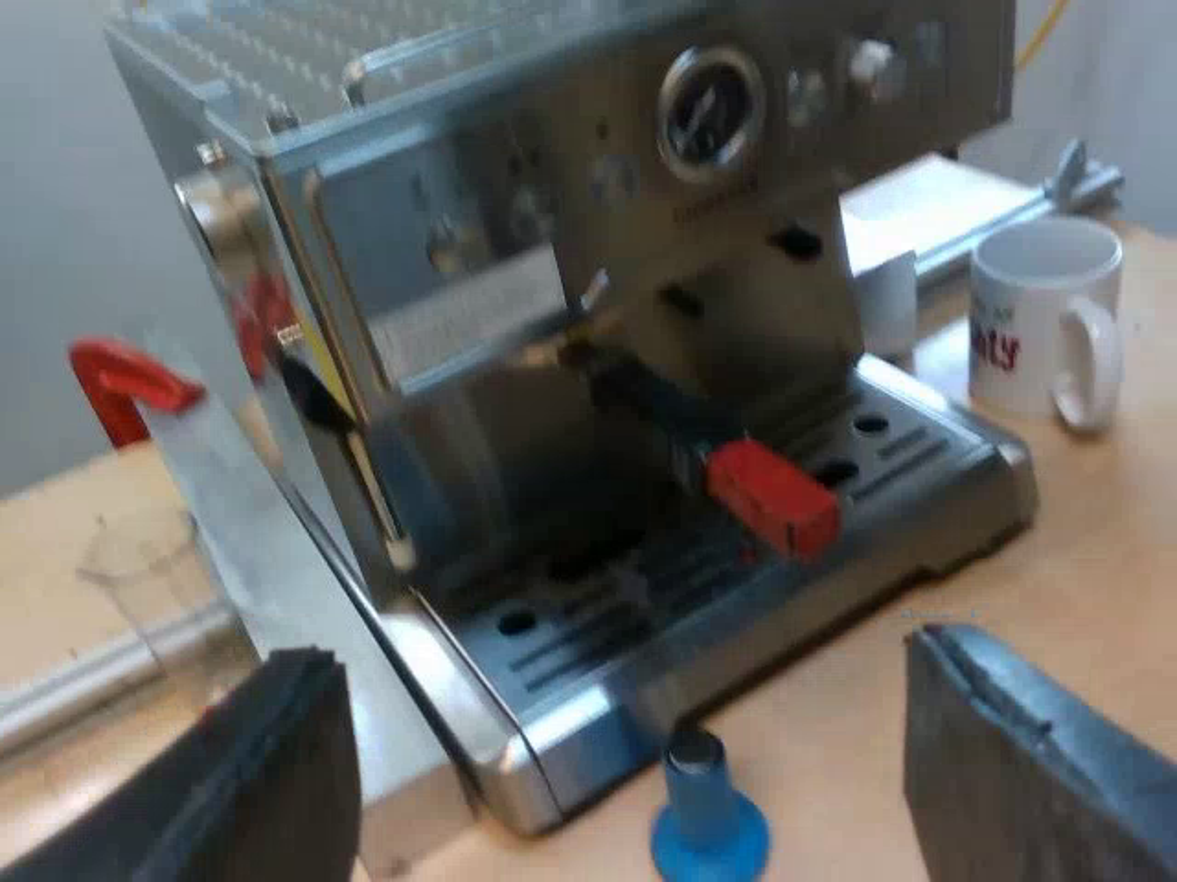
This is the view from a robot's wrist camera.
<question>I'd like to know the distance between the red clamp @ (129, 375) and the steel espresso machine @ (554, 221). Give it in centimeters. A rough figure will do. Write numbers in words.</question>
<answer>Forty-nine centimetres</answer>
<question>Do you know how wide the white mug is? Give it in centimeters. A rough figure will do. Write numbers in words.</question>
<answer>Nine centimetres</answer>
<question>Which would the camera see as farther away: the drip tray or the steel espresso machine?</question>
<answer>The drip tray</answer>
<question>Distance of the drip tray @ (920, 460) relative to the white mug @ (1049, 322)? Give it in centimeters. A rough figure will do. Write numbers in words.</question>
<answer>Thirteen centimetres</answer>
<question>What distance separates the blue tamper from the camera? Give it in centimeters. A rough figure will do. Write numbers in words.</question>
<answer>Forty-five centimetres</answer>
